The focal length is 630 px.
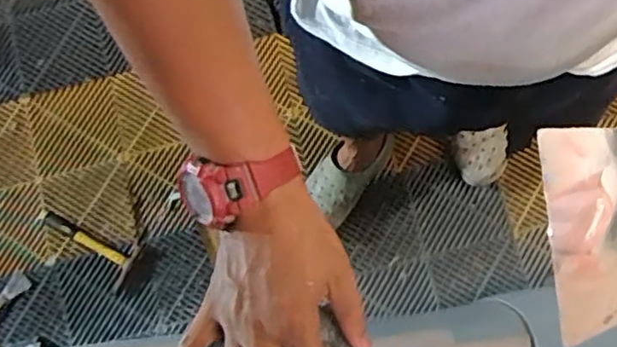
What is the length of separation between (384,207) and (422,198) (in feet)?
0.295

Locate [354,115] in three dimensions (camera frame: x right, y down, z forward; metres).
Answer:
(0.060, -0.072, 0.780)

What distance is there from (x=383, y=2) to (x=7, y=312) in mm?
1418

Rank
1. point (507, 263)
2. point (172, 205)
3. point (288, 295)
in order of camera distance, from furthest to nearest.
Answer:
1. point (172, 205)
2. point (507, 263)
3. point (288, 295)

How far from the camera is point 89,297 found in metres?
1.516

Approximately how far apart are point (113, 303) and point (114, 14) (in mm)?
1223

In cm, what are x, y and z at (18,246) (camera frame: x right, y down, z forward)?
(-62.9, 16.1, 157.9)

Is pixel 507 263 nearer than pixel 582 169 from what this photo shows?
No

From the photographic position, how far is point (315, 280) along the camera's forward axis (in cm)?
45.0

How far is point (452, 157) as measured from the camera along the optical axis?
4.612 ft

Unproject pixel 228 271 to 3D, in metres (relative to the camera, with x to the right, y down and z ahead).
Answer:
(-0.052, 0.068, 0.464)

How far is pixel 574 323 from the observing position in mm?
391

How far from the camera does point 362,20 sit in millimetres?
445

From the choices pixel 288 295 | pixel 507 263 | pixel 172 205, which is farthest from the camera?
pixel 172 205

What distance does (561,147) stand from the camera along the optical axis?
1.199 feet

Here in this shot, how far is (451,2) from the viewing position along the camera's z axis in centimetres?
35.4

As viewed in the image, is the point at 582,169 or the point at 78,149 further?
the point at 78,149

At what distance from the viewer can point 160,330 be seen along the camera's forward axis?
1.464 m

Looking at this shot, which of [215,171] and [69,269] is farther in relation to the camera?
[69,269]

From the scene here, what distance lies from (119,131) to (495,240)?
0.908m

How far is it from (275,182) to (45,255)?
1.245 meters

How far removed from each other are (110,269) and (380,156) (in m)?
0.651

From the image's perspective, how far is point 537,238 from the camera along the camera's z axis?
1.330m
